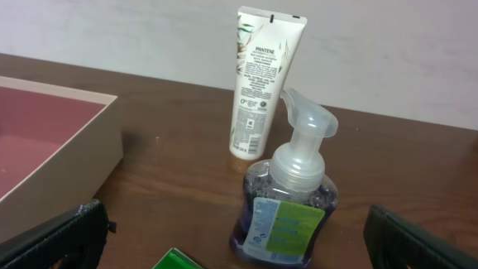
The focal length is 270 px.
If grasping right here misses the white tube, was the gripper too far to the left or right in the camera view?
left
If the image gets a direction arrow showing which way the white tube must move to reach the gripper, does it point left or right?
left
